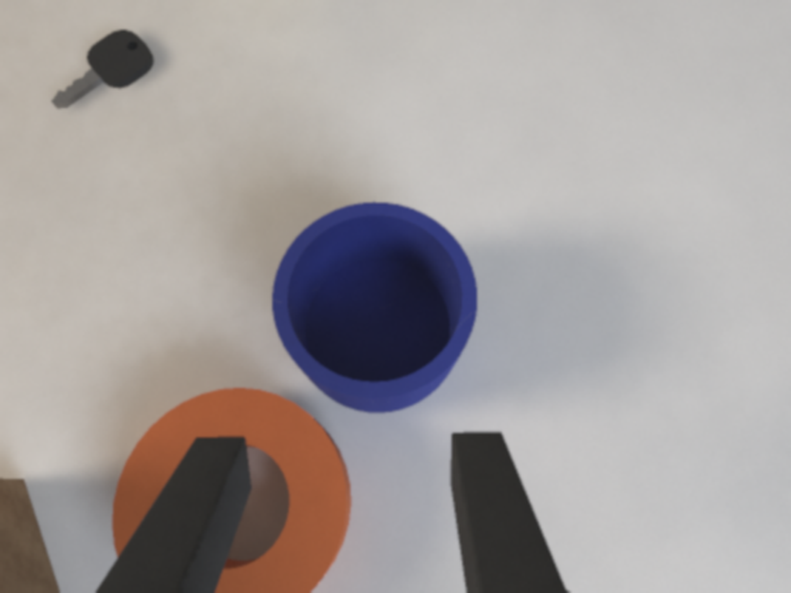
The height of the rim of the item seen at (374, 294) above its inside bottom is 1.3 inches.
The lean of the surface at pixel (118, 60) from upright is 90°.
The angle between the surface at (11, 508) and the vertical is 0°.
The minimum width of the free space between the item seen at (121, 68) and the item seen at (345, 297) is 4.1 inches.
